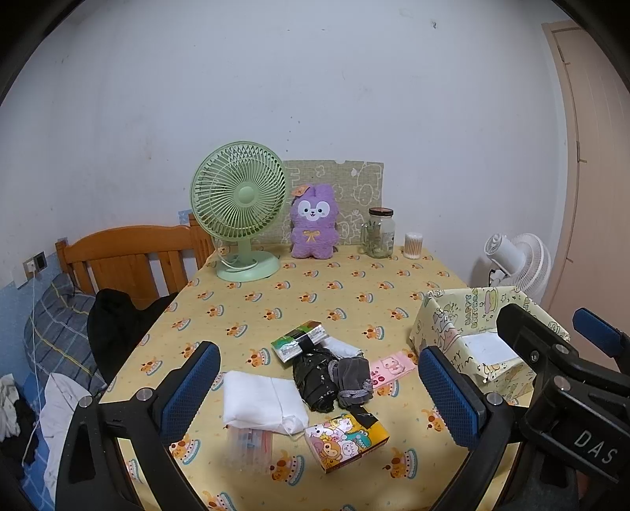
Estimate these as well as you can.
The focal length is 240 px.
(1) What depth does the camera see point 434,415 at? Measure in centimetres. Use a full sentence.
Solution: Point 434,415 sits 23.9 cm from the camera.
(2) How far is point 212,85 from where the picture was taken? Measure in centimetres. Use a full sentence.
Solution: Along the camera's viewing axis, point 212,85 is 55.3 cm out.
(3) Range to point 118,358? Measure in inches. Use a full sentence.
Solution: From where the picture was taken, point 118,358 is about 21.3 in away.
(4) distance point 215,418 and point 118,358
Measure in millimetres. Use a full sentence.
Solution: The actual distance between point 215,418 and point 118,358 is close to 596 mm.
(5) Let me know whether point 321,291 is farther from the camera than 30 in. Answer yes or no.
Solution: No
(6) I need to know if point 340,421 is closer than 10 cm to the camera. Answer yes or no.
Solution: No
